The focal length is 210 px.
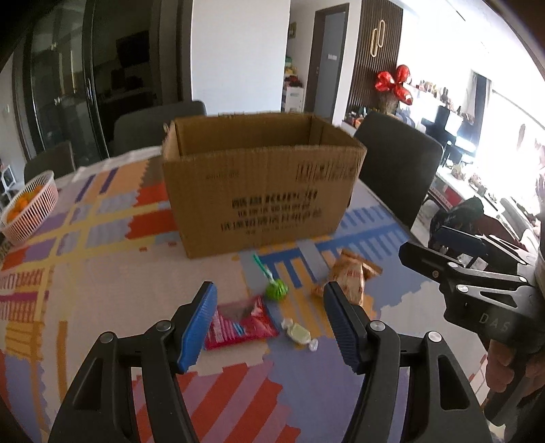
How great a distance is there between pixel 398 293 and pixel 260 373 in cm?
21.6

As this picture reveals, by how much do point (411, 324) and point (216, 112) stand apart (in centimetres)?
142.3

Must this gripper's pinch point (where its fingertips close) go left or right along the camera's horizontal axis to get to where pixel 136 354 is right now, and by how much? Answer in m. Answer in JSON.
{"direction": "left", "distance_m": 0.052}

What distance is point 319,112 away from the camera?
3120 millimetres

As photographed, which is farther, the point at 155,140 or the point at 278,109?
the point at 278,109

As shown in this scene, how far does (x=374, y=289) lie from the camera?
0.26 meters

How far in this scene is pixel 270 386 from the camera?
170mm

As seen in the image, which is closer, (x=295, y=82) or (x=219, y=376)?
(x=219, y=376)

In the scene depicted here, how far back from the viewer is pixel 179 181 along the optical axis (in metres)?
0.18

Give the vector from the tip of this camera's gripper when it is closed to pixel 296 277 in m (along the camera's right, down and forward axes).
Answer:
(0.035, 0.025, 0.137)

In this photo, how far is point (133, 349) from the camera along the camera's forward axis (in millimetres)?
61

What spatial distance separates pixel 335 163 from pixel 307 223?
0.312 ft

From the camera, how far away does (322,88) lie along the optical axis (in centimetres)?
280.2

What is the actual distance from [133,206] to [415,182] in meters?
0.81

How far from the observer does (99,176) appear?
432 millimetres

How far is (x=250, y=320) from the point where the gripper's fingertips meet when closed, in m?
0.10

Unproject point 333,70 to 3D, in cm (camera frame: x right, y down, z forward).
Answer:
(101.7, -255.2, 248.0)

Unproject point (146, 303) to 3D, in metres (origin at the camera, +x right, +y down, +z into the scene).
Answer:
(-0.155, 0.090, 0.220)

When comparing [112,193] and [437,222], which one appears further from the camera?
[437,222]

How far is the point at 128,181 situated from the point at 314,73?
349.8cm

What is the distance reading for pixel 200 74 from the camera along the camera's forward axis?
0.95 metres

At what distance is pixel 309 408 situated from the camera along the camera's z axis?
6.01 inches

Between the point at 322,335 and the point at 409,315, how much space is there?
0.14 metres

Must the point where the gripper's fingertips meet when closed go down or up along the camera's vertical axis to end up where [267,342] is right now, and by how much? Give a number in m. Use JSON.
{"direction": "down", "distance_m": 0.086}

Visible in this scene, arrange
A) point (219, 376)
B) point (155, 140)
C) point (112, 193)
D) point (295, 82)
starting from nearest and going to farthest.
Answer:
point (219, 376) < point (112, 193) < point (155, 140) < point (295, 82)

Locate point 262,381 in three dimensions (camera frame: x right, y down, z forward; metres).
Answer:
(-0.007, 0.152, 0.174)

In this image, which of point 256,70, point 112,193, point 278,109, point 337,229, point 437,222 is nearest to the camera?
point 337,229
